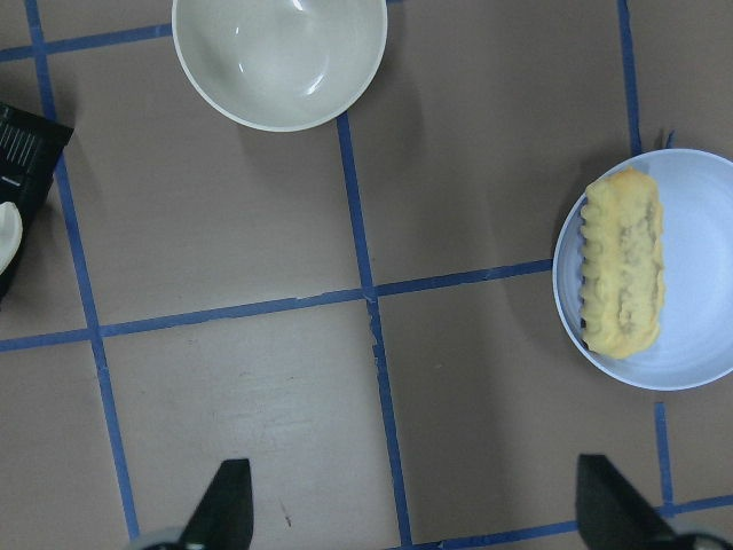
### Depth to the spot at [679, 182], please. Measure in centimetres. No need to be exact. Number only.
45

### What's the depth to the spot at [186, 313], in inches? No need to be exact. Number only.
18

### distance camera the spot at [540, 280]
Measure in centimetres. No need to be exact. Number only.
46

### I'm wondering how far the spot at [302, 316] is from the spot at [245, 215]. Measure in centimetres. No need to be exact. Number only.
10

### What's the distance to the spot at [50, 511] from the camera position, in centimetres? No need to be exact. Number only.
47

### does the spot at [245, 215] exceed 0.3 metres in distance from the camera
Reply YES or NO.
YES

